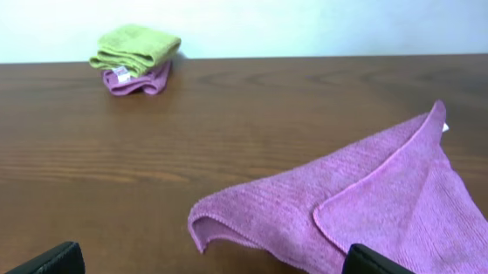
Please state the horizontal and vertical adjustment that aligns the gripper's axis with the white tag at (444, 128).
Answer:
right by 318 millimeters; down by 61 millimeters
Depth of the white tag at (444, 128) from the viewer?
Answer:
382 millimeters
